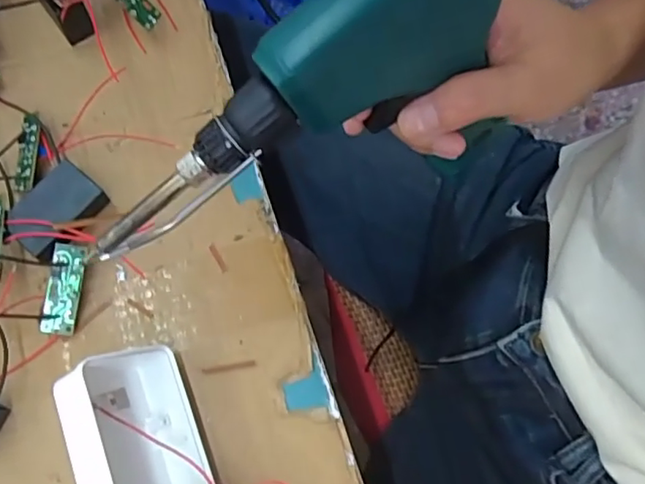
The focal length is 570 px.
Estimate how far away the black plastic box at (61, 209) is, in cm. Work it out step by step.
Opposite edges: (22, 248), (94, 180)
True span ≈ 5.2 cm
Span in the image = √((94 − 22)² + (248 − 180)²) = 99 px
Distance from the camera = focal length × true span ÷ span in the image = 570 × 5.2 ÷ 99 = 29.9 cm
